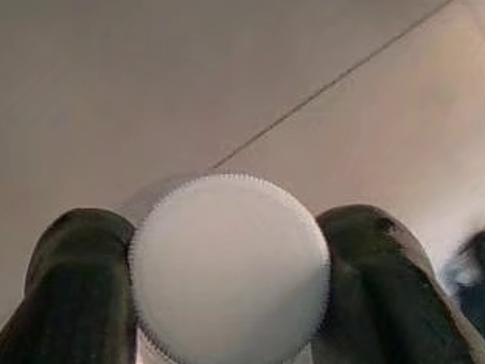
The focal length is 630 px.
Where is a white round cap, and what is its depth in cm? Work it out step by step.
Pixel: (227, 255)
Edges: (131, 276), (328, 276)
Size in pixels = 328 - 131 = 197 px
True size ≈ 2.7 cm
Depth = focal length * true size / size in pixels = 630 * 2.7 / 197 = 8.6 cm
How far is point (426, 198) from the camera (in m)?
0.614
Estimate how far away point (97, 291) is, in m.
0.075
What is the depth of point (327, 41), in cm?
60.1
